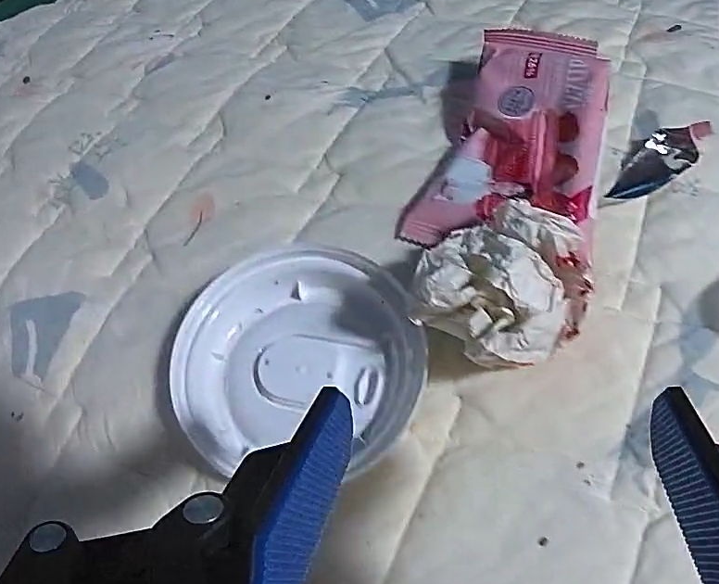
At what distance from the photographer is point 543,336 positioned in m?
0.170

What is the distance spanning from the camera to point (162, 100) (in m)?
0.314

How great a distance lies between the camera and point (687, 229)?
0.736 ft

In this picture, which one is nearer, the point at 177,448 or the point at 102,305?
the point at 177,448

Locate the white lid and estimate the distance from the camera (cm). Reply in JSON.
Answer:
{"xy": [295, 353], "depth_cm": 21.8}

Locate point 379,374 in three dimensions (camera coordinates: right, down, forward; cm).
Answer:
(0.7, 3.0, 20.7)

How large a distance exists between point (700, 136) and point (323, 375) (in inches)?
8.55

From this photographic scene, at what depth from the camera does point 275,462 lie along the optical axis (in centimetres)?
9.6

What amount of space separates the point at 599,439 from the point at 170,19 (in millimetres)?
378

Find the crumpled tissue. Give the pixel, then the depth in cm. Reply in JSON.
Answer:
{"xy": [498, 293], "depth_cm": 16.7}

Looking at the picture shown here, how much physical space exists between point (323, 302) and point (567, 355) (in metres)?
0.097

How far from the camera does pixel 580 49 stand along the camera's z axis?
24.5 centimetres

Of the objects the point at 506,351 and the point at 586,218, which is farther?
the point at 586,218

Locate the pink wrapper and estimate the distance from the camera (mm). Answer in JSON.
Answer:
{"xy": [536, 133], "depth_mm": 235}

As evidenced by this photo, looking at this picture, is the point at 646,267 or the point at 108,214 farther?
the point at 108,214

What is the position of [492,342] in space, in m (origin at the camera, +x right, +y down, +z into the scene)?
(0.039, 0.015, 0.165)

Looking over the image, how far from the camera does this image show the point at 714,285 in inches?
8.20

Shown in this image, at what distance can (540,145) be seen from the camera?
0.233 m

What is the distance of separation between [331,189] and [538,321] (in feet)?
0.425

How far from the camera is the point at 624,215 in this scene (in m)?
0.233
